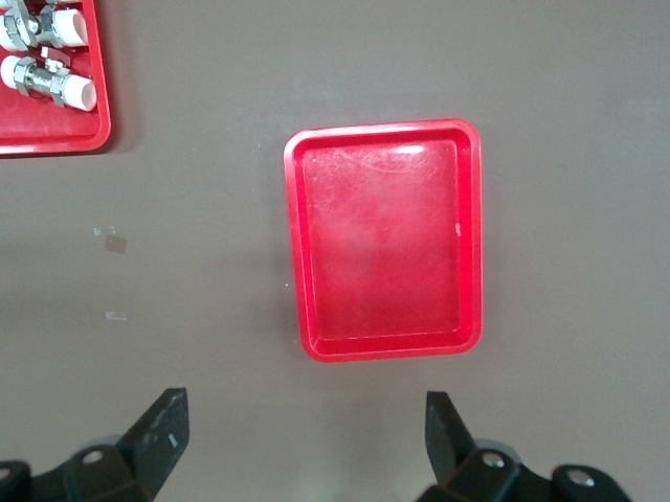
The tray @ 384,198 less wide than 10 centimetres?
No
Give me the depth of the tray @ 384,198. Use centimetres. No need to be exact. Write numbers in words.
Fifty-eight centimetres
